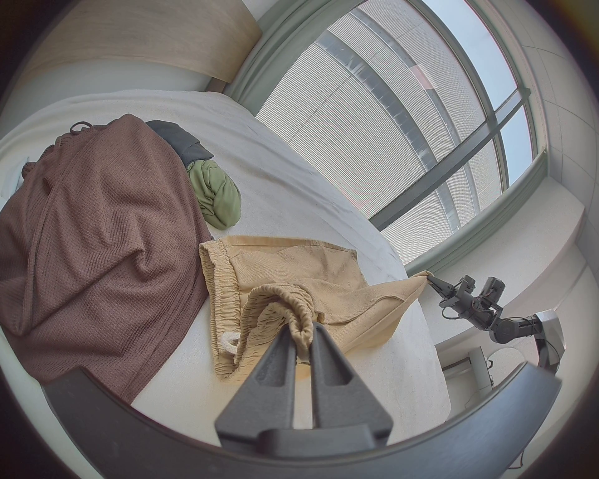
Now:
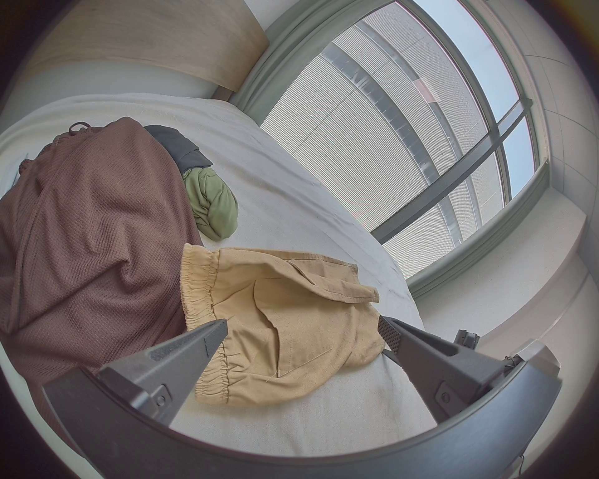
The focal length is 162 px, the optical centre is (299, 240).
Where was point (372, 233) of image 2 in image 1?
[370, 220]
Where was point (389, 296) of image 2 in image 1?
[388, 281]
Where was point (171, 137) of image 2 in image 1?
[172, 132]
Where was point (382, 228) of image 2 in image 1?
[381, 215]
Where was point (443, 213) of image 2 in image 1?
[441, 200]
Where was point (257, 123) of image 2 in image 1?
[253, 114]
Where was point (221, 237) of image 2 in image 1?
[226, 226]
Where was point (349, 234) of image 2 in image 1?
[348, 221]
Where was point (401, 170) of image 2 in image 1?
[398, 157]
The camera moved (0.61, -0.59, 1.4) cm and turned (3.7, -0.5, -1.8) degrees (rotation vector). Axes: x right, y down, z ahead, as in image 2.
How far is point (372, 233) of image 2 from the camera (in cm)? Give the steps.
Same point in image 1: (370, 220)
Lens distortion: small
With the camera's turn undone = (370, 220) rotated by (-3.7, 0.5, 1.8) degrees = (372, 233)
Disparity in x = 372 - 372 = 0 px, too small to triangulate
Estimated depth ≈ 147.3 cm
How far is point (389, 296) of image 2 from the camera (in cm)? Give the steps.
Same point in image 1: (388, 281)
Lens distortion: too large to triangulate
Estimated depth ≈ 65.1 cm
